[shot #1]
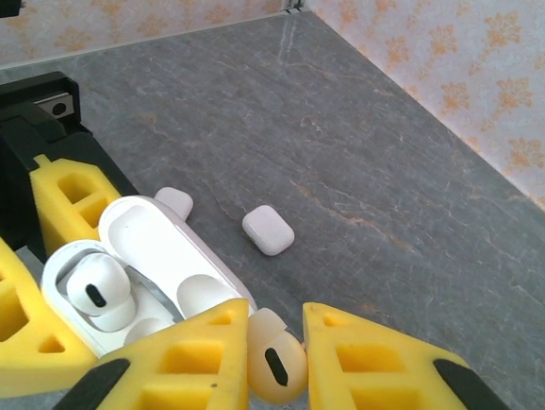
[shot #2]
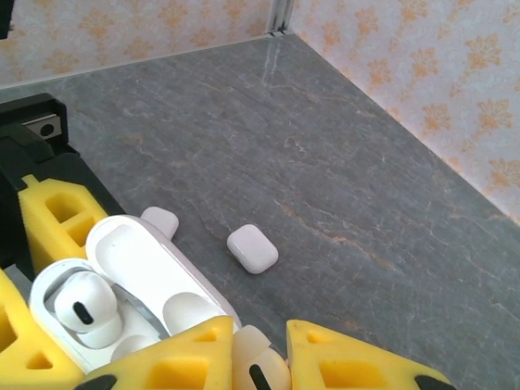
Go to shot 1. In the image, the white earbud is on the left.
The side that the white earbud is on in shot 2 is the left.
